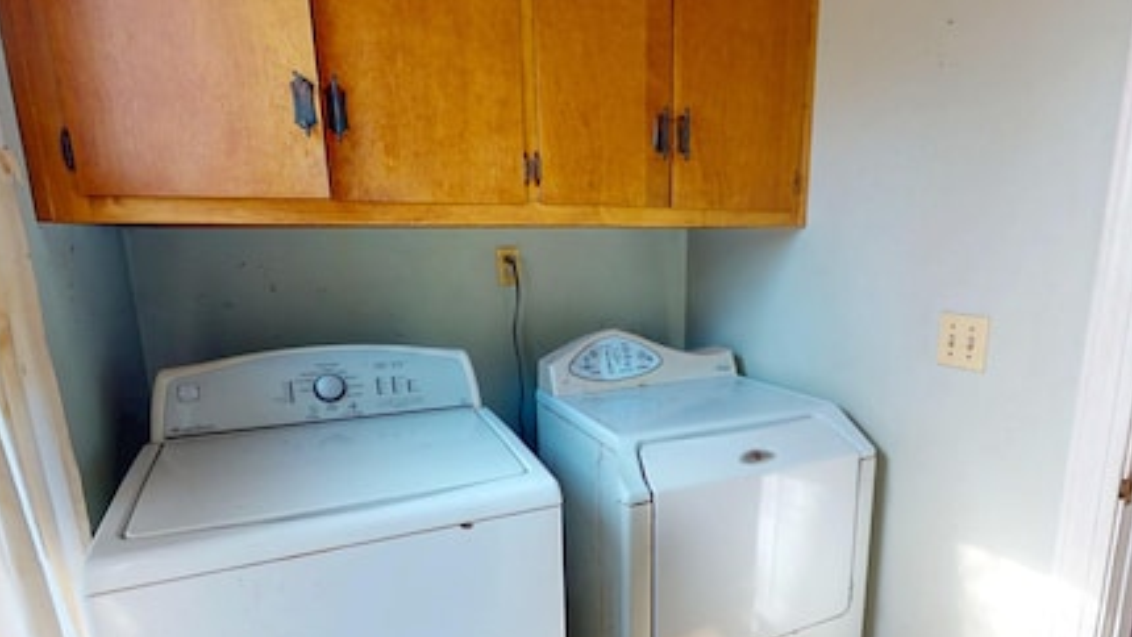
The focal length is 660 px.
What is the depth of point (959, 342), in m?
1.442
